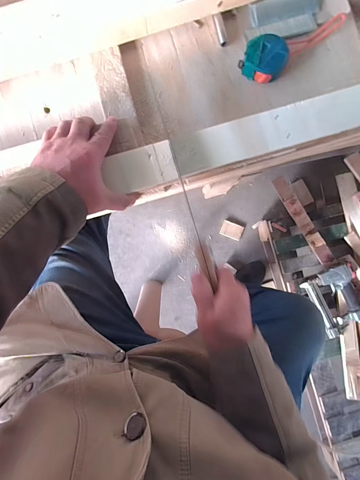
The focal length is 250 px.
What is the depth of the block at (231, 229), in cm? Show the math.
Opposite edges: (221, 226), (242, 235)
Physical size ≈ 9.1 cm
Size in pixels = sqrt((242 - 221)^2 + (235 - 226)^2) = 23 px
Distance = focal length * physical size / size in pixels = 250 * 9.1 / 23 = 98.9 cm
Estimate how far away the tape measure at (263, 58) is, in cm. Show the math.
Opposite edges: (239, 60), (288, 60)
Physical size ≈ 8.0 cm
Size in pixels = 288 - 239 = 49 px
Distance = focal length * physical size / size in pixels = 250 * 8.0 / 49 = 40.8 cm
